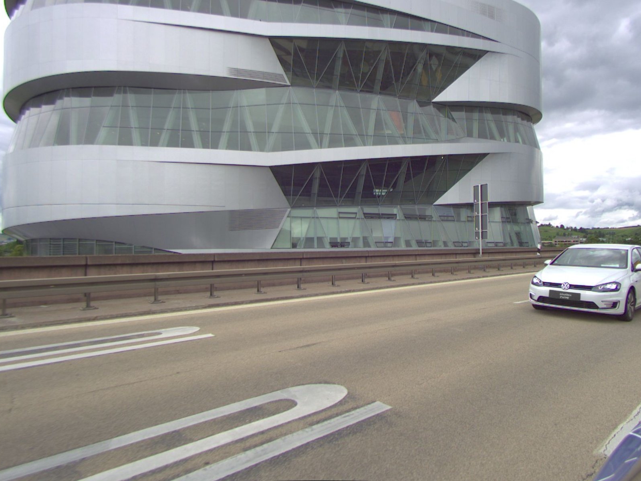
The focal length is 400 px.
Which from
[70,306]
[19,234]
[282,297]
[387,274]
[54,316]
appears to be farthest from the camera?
[19,234]

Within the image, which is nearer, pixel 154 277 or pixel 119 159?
pixel 154 277

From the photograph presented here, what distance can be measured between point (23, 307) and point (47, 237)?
140 feet

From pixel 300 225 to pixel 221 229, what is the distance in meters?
9.08

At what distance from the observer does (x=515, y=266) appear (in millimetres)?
19830

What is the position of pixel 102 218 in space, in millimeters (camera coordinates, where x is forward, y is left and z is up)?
(40481, 22063, 2148)

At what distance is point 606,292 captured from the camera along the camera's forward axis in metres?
7.41

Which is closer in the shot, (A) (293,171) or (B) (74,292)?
(B) (74,292)

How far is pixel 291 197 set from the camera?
4627 centimetres

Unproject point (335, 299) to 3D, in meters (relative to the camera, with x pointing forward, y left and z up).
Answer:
(9.87, -0.38, -1.40)

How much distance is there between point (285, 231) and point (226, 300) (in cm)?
3732

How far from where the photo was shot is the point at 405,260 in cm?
1603

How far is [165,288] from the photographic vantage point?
32.8 ft

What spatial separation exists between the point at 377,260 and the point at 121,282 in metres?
9.25

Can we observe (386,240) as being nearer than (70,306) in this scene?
No

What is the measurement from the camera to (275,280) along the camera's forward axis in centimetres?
1210

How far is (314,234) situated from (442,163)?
2003 cm

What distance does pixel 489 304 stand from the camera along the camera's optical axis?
9.12m

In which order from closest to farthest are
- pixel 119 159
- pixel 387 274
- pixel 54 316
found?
pixel 54 316, pixel 387 274, pixel 119 159

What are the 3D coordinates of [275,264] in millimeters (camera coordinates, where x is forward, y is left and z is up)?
(12092, 1361, -707)

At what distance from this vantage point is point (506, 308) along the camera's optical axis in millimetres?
8698

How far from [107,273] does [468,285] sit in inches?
406

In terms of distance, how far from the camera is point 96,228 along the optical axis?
4123 cm
